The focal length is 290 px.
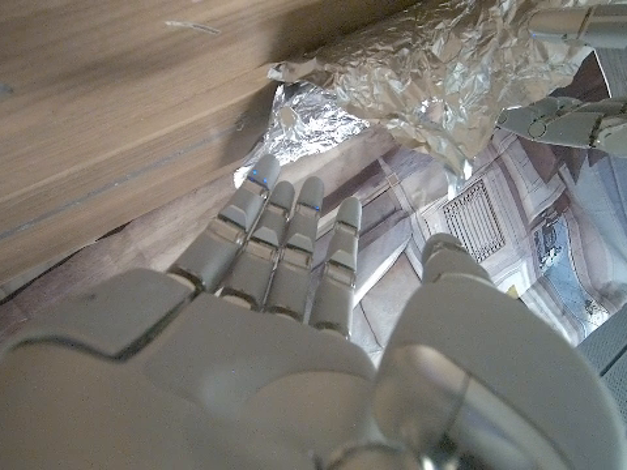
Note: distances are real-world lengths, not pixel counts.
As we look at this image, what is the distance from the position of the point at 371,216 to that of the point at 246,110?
1.402ft

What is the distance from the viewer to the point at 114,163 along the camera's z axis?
0.279 meters

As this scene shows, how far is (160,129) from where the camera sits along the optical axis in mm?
262

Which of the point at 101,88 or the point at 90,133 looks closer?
the point at 101,88

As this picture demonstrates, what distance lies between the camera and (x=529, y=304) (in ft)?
2.798

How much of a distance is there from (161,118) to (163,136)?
40mm

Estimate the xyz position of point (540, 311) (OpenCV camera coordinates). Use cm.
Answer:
(64.8, 20.4, 85.2)

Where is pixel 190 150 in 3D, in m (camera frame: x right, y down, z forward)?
(-0.154, -0.096, 0.359)

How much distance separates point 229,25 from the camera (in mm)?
182

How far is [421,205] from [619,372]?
5.155 ft

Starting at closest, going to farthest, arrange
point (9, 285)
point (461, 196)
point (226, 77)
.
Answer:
1. point (226, 77)
2. point (9, 285)
3. point (461, 196)

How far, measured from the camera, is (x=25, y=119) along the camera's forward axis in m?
0.160

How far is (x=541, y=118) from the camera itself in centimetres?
26.4

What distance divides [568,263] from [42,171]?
1191 mm

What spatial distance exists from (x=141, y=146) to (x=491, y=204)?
0.822 metres

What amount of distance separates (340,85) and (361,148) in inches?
20.00

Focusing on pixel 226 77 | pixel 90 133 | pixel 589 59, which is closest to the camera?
pixel 90 133

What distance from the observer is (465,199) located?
30.20 inches

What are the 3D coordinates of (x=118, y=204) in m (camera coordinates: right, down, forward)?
(-0.282, -0.041, 0.410)

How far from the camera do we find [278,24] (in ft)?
0.686

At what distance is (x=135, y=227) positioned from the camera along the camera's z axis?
0.563 m

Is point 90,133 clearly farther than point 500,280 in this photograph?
No

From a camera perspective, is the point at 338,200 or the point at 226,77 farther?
the point at 338,200
